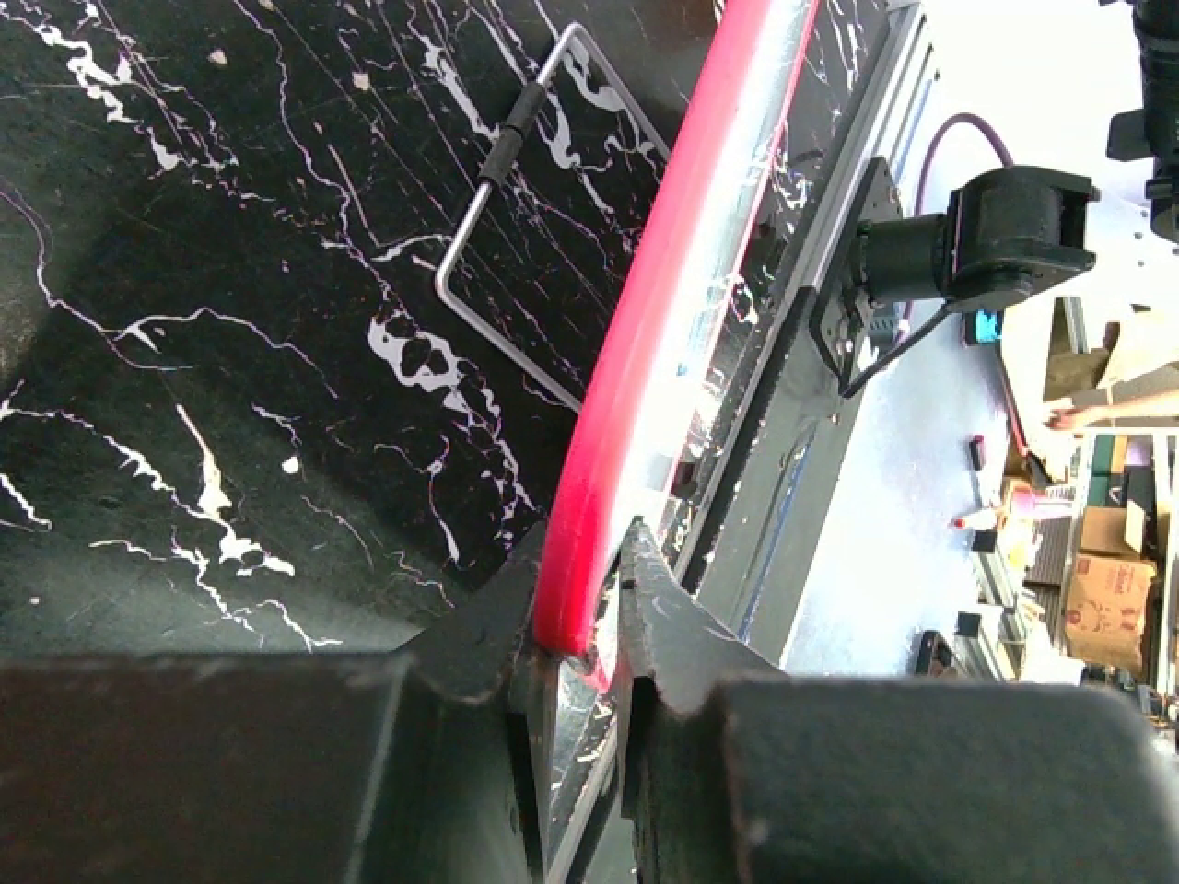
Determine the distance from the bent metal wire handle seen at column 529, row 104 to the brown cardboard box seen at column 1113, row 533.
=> ~395.4 centimeters
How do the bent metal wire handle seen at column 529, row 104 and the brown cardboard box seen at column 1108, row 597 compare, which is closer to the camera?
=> The bent metal wire handle
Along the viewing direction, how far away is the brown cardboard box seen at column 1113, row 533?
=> ~333.9 centimeters
